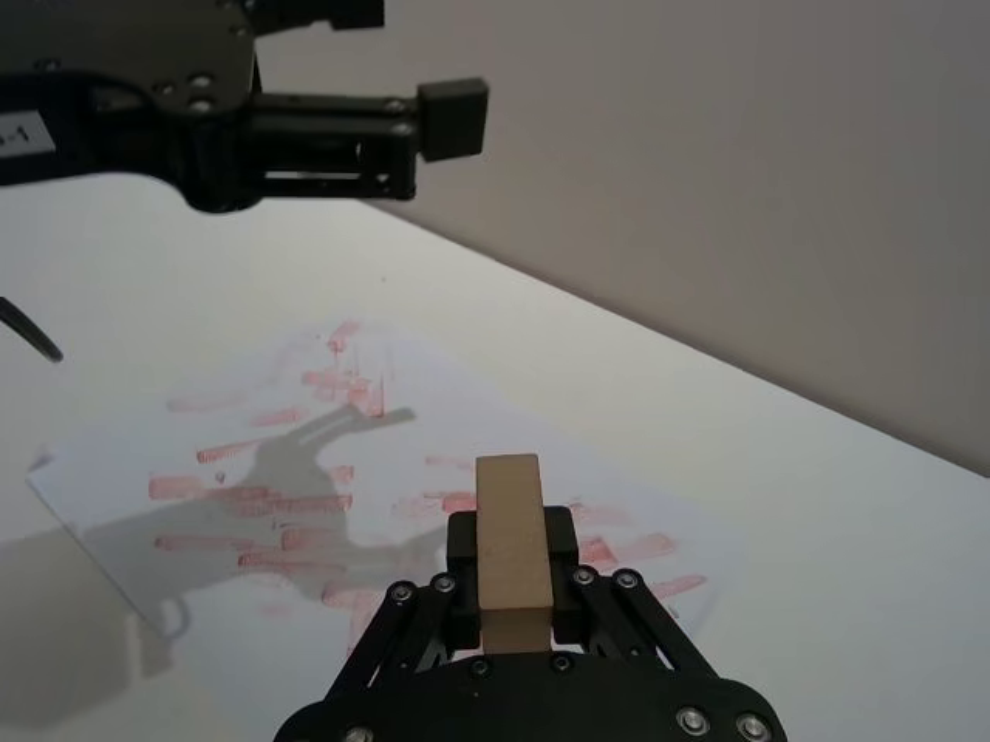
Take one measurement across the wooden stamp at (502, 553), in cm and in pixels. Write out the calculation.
Physical size ≈ 1.8 cm
Opposite edges: (477, 555), (549, 552)
Apparent size = √((549 - 477)² + (555 - 552)²) = 72 px
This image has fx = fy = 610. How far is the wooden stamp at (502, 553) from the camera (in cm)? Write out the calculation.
Depth = focal length × physical size / apparent size = 610 × 1.8 / 72 = 15.2 cm
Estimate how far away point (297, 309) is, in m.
0.41
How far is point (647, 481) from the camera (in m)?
0.33
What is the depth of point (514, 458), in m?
0.17
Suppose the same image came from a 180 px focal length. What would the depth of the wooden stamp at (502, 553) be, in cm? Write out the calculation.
Depth = focal length × physical size / apparent size = 180 × 1.8 / 72 = 4.5 cm
